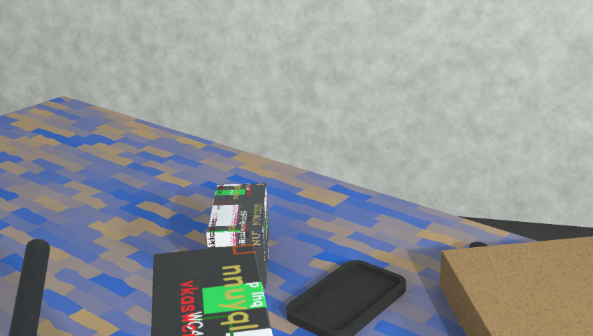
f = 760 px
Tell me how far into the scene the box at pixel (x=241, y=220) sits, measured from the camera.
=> roughly 88.2 cm
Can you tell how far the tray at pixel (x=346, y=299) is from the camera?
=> roughly 85.7 cm
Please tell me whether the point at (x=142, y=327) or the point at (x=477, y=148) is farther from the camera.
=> the point at (x=477, y=148)
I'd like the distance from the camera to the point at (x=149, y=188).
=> roughly 114.8 cm
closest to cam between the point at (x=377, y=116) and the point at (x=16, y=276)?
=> the point at (x=16, y=276)
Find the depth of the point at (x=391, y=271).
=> roughly 89.2 cm
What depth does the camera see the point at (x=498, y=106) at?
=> roughly 277.8 cm
